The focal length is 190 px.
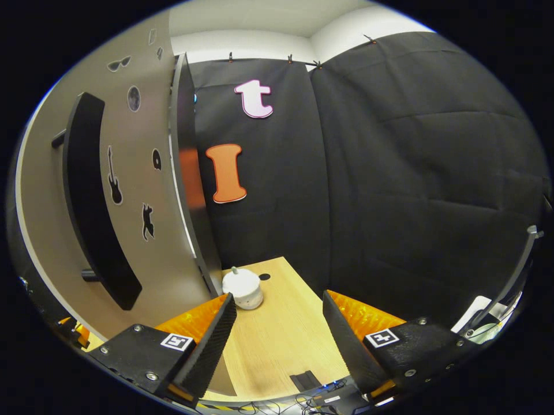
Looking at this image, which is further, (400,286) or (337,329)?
(400,286)

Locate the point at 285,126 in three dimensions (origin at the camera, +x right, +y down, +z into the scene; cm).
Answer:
(4.8, -52.3, 95.5)

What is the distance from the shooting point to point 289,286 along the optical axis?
714 mm

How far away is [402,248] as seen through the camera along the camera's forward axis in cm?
63.4

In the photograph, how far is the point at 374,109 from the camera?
2.169 ft

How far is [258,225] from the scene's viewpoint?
992mm

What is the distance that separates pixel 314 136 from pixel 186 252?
973mm

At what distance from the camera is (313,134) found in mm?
1008

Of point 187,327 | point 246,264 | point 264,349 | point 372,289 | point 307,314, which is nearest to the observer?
point 187,327

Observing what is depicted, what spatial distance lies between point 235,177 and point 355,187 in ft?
2.039

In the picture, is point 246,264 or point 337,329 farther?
point 246,264

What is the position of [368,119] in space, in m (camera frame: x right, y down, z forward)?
(0.441, -0.487, 0.713)

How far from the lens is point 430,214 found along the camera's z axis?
504mm

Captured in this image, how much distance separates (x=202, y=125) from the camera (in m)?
0.803

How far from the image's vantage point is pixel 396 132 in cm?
59.0

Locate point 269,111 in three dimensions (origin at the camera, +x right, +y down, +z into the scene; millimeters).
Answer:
(-40, -618, 914)

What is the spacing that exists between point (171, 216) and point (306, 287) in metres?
0.602

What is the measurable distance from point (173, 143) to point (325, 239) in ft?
3.330

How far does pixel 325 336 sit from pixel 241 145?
994 millimetres

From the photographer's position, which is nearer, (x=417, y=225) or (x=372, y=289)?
(x=417, y=225)

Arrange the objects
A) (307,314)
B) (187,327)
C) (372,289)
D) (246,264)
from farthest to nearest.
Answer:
(246,264)
(372,289)
(307,314)
(187,327)

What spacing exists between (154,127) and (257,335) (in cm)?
68.5

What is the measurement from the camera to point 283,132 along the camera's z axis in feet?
3.136
